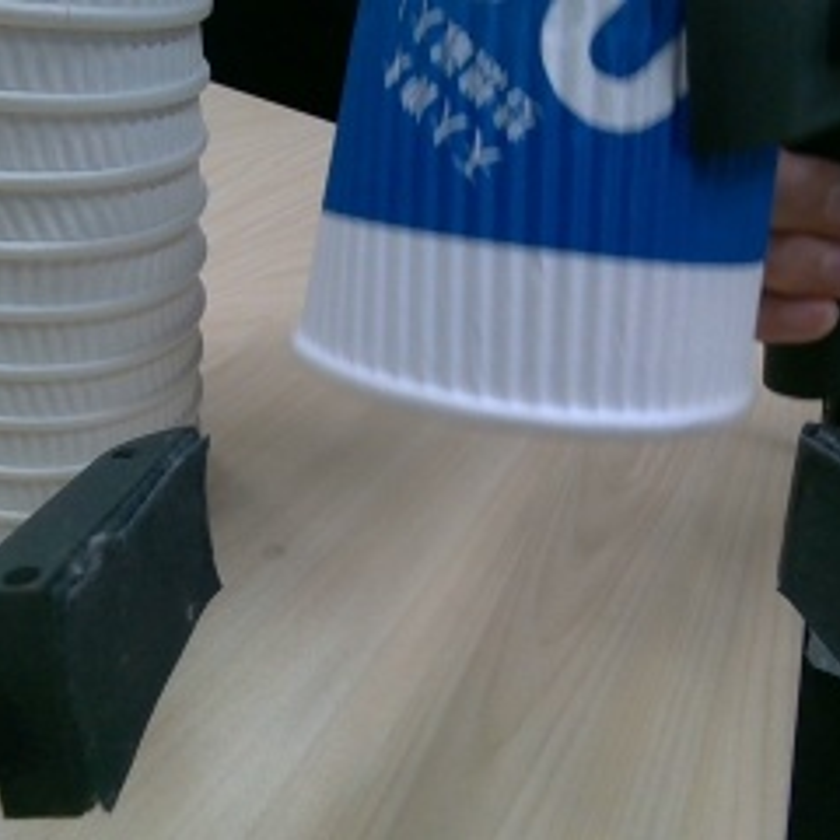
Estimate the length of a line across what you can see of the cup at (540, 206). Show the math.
Actual size ≈ 6.1 cm
Edge pixels: (327, 186), (766, 228)
Apparent size = √((766 - 327)² + (228 - 186)²) = 441 px
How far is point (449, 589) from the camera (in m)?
0.223
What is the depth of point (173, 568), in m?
0.082
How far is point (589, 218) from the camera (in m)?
0.092
